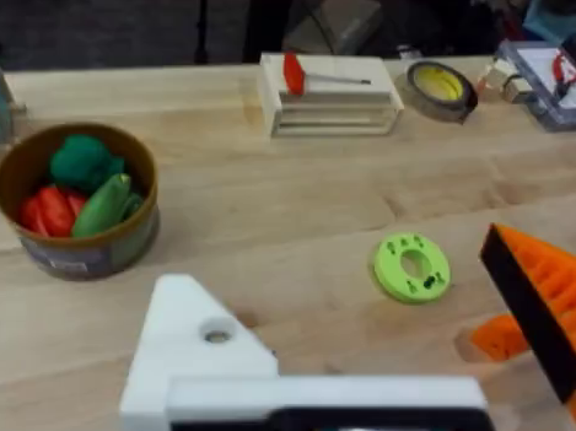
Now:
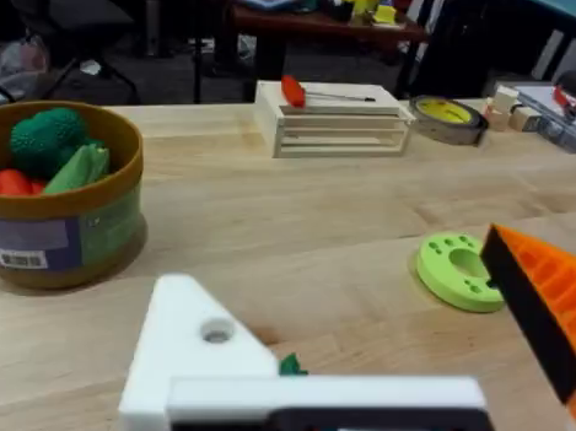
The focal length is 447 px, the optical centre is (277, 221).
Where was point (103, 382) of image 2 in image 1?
[132, 355]
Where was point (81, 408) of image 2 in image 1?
[119, 373]
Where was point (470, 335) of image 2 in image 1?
[402, 324]
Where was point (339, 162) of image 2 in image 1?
[329, 143]
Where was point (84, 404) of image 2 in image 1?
[120, 371]
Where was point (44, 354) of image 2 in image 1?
[90, 331]
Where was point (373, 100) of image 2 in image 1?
[369, 82]
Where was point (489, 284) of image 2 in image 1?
[426, 284]
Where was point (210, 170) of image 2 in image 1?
[213, 152]
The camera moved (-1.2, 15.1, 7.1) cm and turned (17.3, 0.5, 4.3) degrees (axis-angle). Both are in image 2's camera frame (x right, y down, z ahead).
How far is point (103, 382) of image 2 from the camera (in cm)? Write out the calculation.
Same point in image 1: (132, 355)
Lens distortion: small
Corrected for the turn = (132, 355) rotated by (-17.3, -0.5, -4.3) degrees = (122, 536)
Shift in y = 536 - 382 = 154 px
Pixels from centre = 536 - 221 = 315 px
Depth = (focal length × move down - pixels from centre × move ahead) / shift = (447 × 15.1 - 315 × 7.1) / 154 = (6749.7 - 2236.5) / 154 = 4513.2 / 154 = 29.3 cm
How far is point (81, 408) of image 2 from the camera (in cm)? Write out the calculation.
Same point in image 1: (119, 373)
Lens distortion: small
Corrected for the turn = (119, 373) rotated by (-17.3, -0.5, -4.3) degrees = (106, 562)
Shift in y = 562 - 408 = 154 px
Pixels from centre = 562 - 221 = 341 px
Depth = (focal length × move down - pixels from centre × move ahead) / shift = (447 × 15.1 - 341 × 7.1) / 154 = (6749.7 - 2421.1) / 154 = 4328.6 / 154 = 28.1 cm
